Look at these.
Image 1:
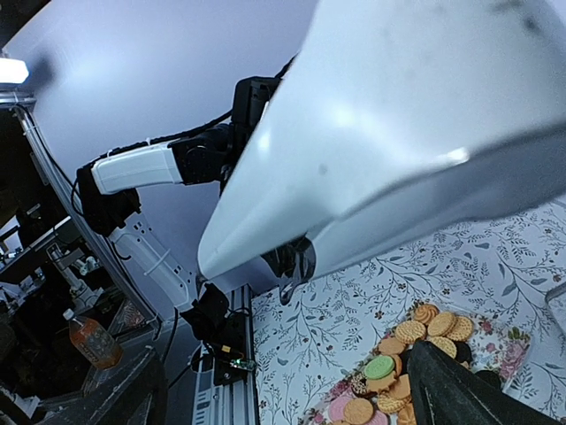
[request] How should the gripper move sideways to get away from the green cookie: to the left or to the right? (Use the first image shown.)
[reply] Left.
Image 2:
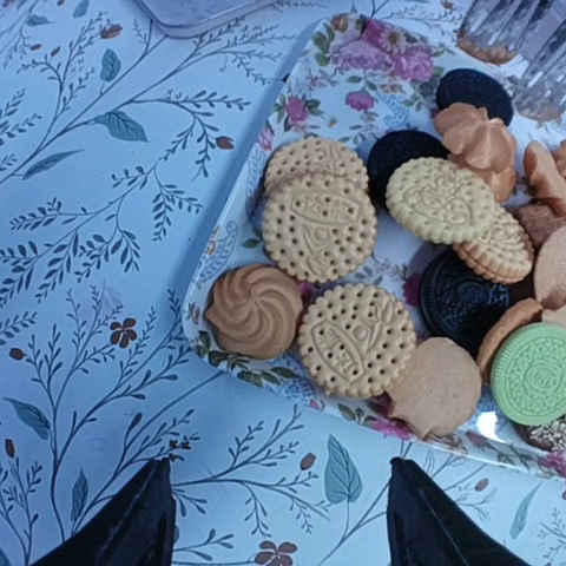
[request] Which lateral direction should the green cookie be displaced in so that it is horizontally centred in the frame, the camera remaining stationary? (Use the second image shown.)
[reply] Left.
